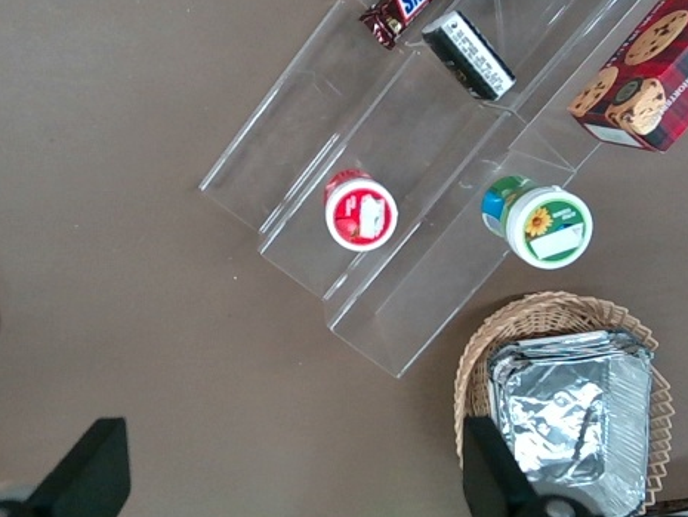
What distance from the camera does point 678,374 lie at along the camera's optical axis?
0.70 m

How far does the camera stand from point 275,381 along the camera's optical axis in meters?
0.66

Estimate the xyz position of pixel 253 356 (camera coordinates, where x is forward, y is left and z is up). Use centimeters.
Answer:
(64.6, 9.8, -10.6)

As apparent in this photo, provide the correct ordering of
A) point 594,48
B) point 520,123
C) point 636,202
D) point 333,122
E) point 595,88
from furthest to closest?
1. point 636,202
2. point 333,122
3. point 520,123
4. point 594,48
5. point 595,88

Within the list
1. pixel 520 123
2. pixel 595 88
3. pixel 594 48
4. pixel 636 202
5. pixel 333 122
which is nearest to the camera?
pixel 595 88

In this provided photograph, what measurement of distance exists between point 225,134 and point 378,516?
0.47 meters

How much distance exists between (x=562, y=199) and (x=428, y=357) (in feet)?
1.11

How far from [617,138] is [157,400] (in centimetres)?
52.3

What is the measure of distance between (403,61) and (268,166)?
0.17m

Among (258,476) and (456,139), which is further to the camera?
(258,476)

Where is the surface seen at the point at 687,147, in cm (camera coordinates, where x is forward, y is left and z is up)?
(61.2, -35.6, 11.6)

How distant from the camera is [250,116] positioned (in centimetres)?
57.1

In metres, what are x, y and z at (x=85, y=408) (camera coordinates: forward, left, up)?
(0.652, 0.283, -0.162)

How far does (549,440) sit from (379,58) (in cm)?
43.3

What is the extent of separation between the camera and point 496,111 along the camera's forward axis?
547mm

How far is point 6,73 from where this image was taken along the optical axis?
54.4 centimetres

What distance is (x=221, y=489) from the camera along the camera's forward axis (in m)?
0.69

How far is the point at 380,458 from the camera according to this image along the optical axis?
69.1 cm

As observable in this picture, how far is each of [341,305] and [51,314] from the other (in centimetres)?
31.8

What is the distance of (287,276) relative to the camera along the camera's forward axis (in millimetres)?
624

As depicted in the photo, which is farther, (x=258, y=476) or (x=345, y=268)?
(x=258, y=476)

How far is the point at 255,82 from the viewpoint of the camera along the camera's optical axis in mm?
562
